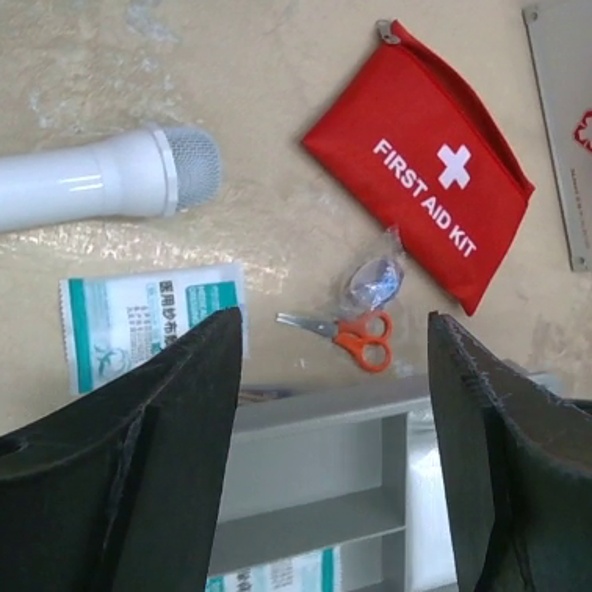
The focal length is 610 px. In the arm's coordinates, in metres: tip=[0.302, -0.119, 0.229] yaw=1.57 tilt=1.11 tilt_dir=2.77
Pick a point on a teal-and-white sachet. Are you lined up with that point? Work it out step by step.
Teal-and-white sachet: pixel (146, 324)
Going straight down, the gripper lands at: (105, 313)
Error right in the image: about 0.021 m
Error up in the image: about -0.006 m
Image right, in the arm's axes = (cos(yaw), sin(yaw)) = (cos(1.57), sin(1.57)) = (0.001, 1.000)
Image up, in the arm's axes = (-sin(yaw), cos(yaw)) = (-1.000, 0.001)
Move = error right * image right + error up * image up = 0.021 * (0.001, 1.000) + (-0.006) * (-1.000, 0.001) = (0.006, 0.021) m
New position = tip + move = (0.302, -0.119) + (0.006, 0.021) = (0.308, -0.098) m
Distance to move = sqrt(0.006^2 + 0.021^2) = 0.022 m
Lined up (within 0.02 m)? 0.022 >= 0.02, so no
